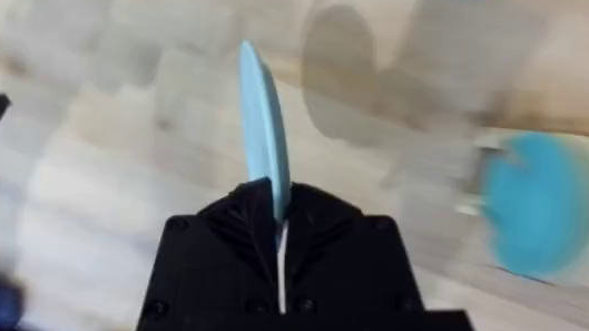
Q1. How far does the surface at (80,18) lie from the point of view of this shot? No need to be exact. Tell me briefly.
A1. Close to 39 centimetres.

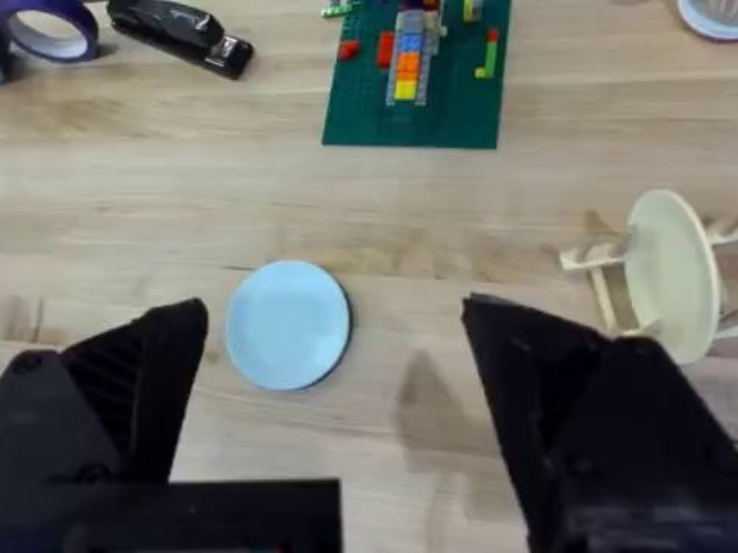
Q2. How far does the small wooden dish rack at pixel (609,269) lie from the point of view of this shot? No need to be exact. Tell me briefly.
A2. Close to 45 centimetres.

